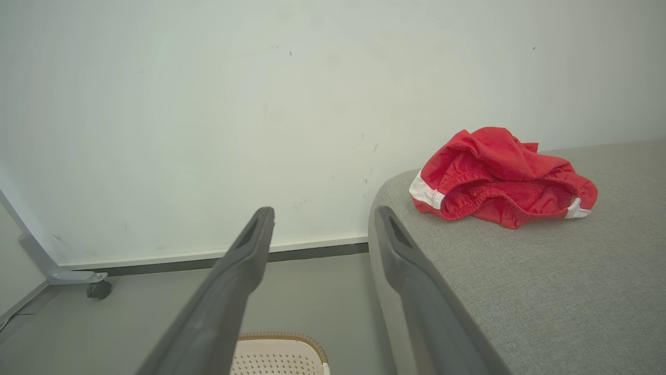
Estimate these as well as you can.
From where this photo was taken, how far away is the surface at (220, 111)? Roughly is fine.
63 centimeters, roughly.
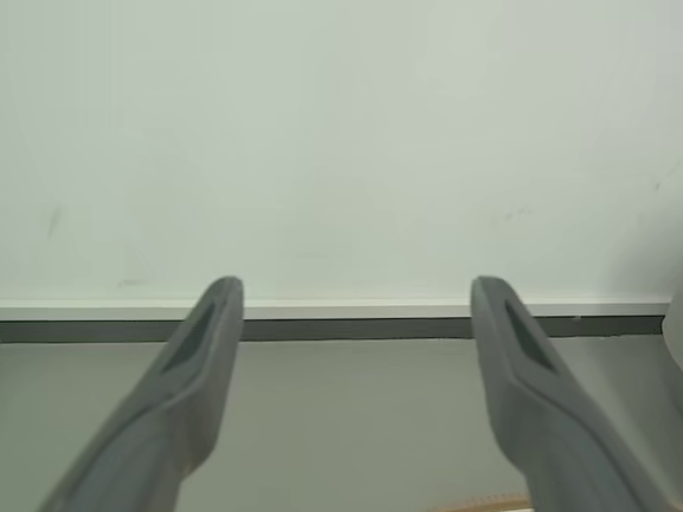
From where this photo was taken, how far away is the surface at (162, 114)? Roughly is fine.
65 centimeters, roughly.
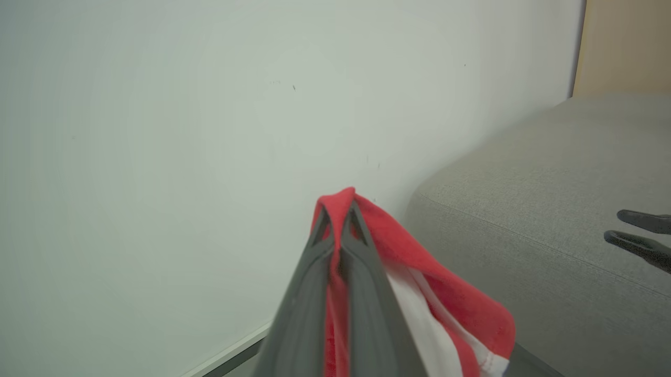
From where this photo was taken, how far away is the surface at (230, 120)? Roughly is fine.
47 centimeters, roughly.
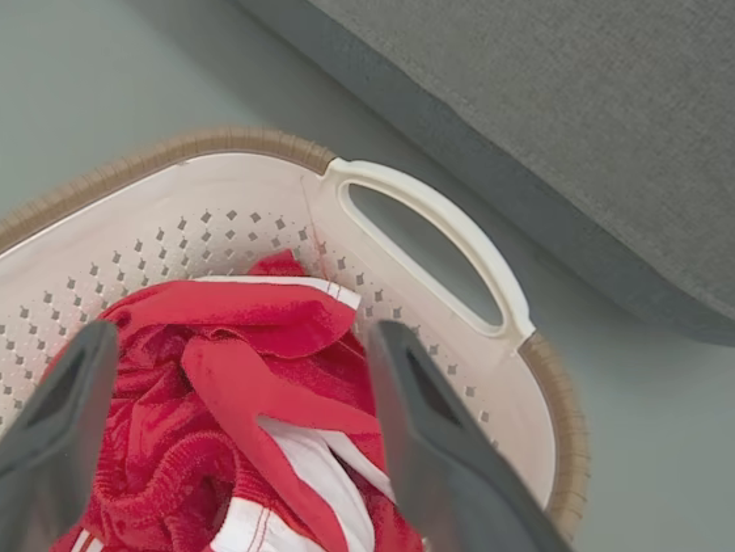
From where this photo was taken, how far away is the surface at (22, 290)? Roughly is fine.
26 centimeters, roughly.
